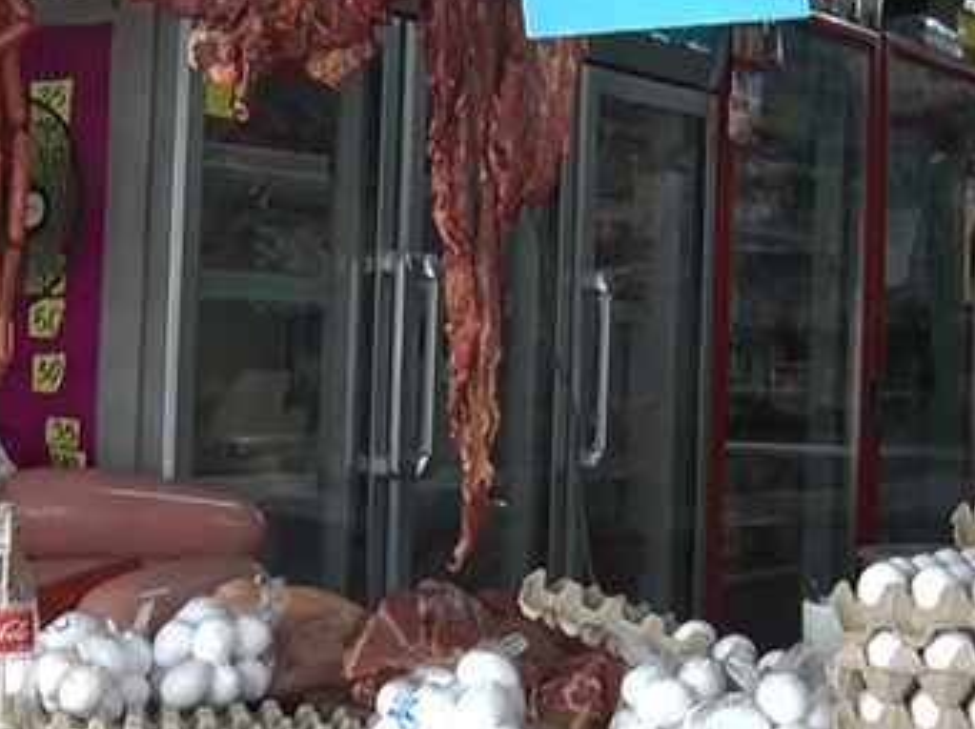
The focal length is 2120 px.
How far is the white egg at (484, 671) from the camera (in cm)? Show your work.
Edges: (454, 668), (519, 673)
Physical span ≈ 8.8 cm
Span in the image = √((519 - 454)² + (673 - 668)²) = 65 px
Distance from the camera = focal length · physical span / span in the image = 2120 · 8.8 / 65 = 287.0 cm
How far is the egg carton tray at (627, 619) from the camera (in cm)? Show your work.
Edges: (518, 592), (706, 653)
Physical span ≈ 29.5 cm
Span in the image = √((706 - 518)² + (653 - 592)²) = 198 px
Distance from the camera = focal length · physical span / span in the image = 2120 · 29.5 / 198 = 315.9 cm
